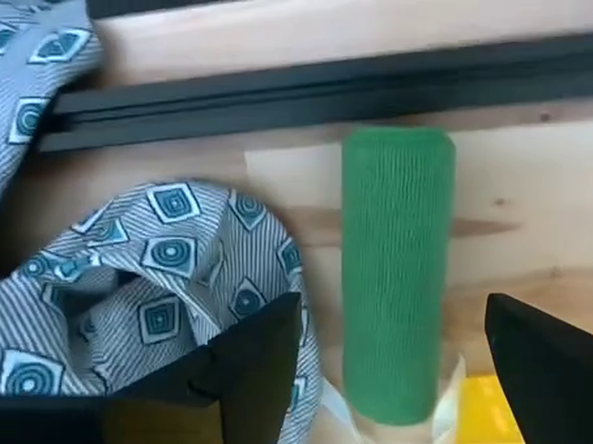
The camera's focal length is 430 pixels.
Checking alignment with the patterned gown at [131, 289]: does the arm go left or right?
left
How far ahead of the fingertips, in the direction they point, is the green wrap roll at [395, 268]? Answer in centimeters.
3.2
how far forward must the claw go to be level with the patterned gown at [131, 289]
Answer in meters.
0.042
